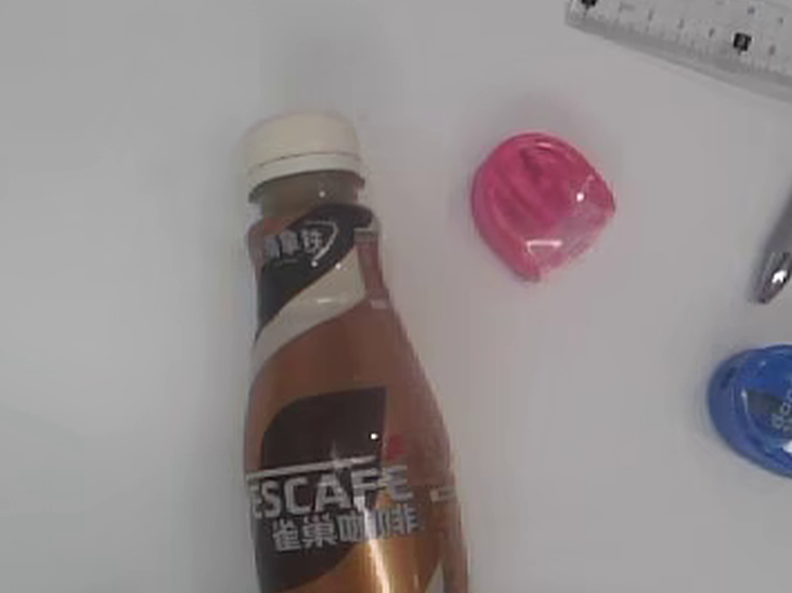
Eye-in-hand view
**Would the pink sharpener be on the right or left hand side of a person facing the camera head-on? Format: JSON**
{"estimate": "left"}

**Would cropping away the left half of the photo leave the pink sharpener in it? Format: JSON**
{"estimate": "yes"}

